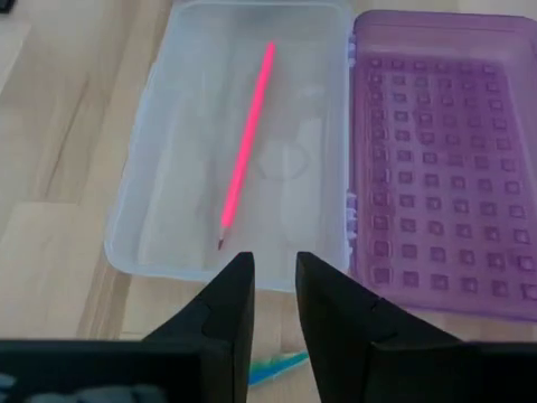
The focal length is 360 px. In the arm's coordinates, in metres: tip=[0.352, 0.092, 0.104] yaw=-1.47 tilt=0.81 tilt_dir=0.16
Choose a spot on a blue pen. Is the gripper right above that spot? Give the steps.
Blue pen: at (275, 364)
Spot straight below the gripper: (270, 320)
Gap right in the picture ≈ 0.003 m
Gap up in the picture ≈ -0.024 m
Picture right, in the arm's axes = (cos(yaw), sin(yaw)) = (cos(-1.47), sin(-1.47)) = (0.101, -0.995)
Picture up, in the arm's axes = (-sin(yaw), cos(yaw)) = (0.995, 0.101)
Move = gap right × picture right + gap up × picture up = 0.003 × (0.101, -0.995) + (-0.024) × (0.995, 0.101) = (-0.024, -0.005) m
New position = tip + move = (0.352, 0.092) + (-0.024, -0.005) = (0.328, 0.087) m
Length of the move = √((-0.024)² + (-0.005)²) = 0.025 m
Lined up (within 0.02 m)? 0.025 ≥ 0.02, so no
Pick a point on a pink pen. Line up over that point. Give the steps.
Pink pen: at (246, 140)
Spot straight below the gripper: (270, 320)
Gap right in the picture ≈ -0.013 m
Gap up in the picture ≈ 0.122 m
Picture right, in the arm's axes = (cos(yaw), sin(yaw)) = (cos(-1.47), sin(-1.47)) = (0.101, -0.995)
Picture up, in the arm's axes = (-sin(yaw), cos(yaw)) = (0.995, 0.101)
Move = gap right × picture right + gap up × picture up = -0.013 × (0.101, -0.995) + 0.122 × (0.995, 0.101) = (0.120, 0.025) m
New position = tip + move = (0.352, 0.092) + (0.120, 0.025) = (0.472, 0.117) m
Length of the move = √(0.120² + 0.025²) = 0.123 m
Lined up before moving (within 0.02 m)? 0.123 ≥ 0.02, so no
